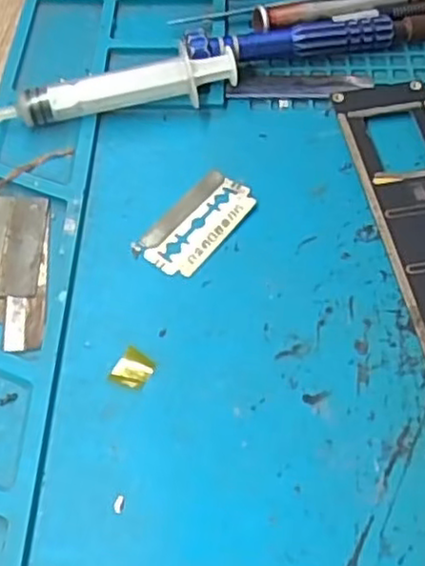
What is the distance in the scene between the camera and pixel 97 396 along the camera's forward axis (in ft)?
0.672

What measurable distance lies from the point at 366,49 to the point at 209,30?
0.213ft

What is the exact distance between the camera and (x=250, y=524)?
0.612ft

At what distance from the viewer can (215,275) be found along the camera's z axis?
22.4 centimetres

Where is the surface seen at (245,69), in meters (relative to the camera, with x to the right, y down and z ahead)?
(0.013, -0.085, 0.268)

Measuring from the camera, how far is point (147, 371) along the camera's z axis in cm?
20.6

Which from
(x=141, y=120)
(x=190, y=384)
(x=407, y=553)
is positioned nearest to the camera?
(x=407, y=553)

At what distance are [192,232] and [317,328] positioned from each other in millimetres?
52

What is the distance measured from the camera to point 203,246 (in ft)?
0.750

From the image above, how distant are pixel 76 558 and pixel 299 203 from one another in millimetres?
129

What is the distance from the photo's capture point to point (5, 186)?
0.238 m

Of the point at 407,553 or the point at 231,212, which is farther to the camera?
the point at 231,212

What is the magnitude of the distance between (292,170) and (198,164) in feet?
0.109

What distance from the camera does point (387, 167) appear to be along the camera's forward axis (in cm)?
24.3

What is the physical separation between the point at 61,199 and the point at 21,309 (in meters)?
0.042

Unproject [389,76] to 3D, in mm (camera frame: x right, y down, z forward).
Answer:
(69, -81, 268)

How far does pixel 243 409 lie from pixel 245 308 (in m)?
0.032

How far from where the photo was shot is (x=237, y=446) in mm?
197

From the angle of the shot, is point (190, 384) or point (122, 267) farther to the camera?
point (122, 267)

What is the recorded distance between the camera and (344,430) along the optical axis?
0.199 metres

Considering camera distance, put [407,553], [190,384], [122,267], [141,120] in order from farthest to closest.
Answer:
[141,120] → [122,267] → [190,384] → [407,553]

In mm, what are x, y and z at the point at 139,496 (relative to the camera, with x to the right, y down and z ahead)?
(-20, 57, 190)

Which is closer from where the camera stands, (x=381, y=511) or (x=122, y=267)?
(x=381, y=511)
